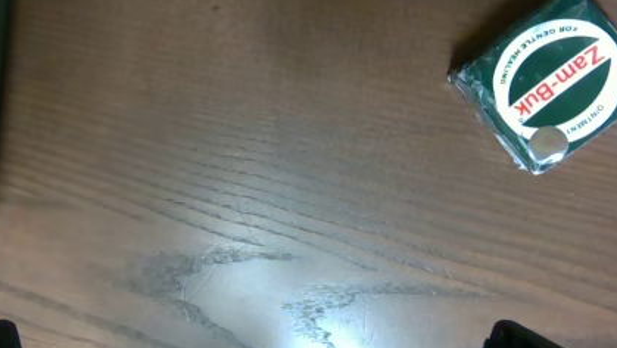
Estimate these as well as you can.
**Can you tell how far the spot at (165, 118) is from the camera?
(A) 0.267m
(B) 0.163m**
(A)

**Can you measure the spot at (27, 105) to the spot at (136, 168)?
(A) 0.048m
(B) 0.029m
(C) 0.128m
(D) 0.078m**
(D)

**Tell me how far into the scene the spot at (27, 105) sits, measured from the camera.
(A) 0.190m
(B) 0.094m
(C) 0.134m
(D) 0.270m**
(D)

